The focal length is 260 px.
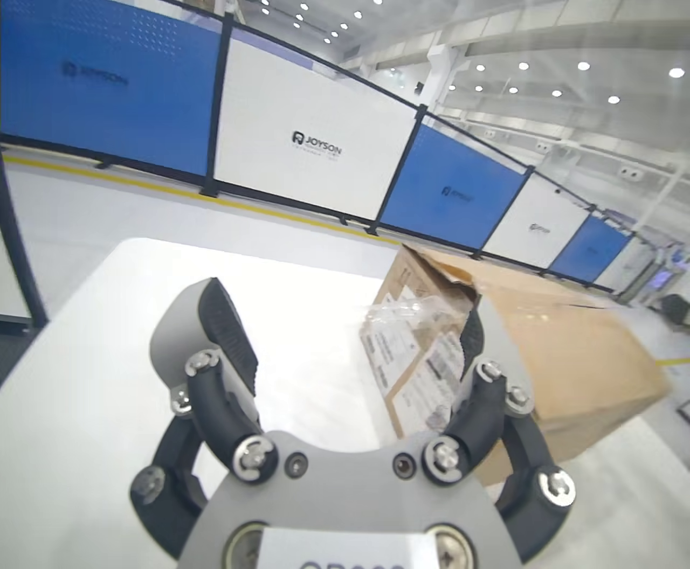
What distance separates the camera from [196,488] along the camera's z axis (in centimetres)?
6.9

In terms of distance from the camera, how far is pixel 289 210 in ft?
7.78

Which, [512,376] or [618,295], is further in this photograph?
[618,295]

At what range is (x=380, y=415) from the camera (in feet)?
1.01

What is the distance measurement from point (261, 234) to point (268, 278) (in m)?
1.51

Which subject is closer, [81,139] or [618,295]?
[81,139]

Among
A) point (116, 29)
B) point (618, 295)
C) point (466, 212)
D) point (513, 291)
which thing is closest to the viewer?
point (513, 291)

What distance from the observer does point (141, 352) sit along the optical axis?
26.9 cm

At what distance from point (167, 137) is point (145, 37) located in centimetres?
56.8

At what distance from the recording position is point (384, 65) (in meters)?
5.61

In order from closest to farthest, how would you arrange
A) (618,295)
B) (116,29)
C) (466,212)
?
(116,29)
(466,212)
(618,295)

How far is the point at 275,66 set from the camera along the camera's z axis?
1671 mm

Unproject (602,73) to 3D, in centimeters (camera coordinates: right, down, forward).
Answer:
(420.7, -355.9, 377.8)

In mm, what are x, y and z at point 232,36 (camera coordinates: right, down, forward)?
(-760, -1559, 1513)

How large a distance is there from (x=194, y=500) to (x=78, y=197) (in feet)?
7.04

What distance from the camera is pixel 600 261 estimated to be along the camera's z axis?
357.9 centimetres

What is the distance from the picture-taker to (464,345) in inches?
4.35

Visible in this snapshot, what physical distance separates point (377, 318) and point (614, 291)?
5792 mm

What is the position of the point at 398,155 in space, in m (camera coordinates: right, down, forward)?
(0.399, -1.134, 2.256)

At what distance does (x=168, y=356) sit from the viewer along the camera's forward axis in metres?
0.08

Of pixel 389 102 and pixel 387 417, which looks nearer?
pixel 387 417

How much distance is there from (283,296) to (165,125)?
2.08 metres

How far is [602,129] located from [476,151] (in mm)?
4444
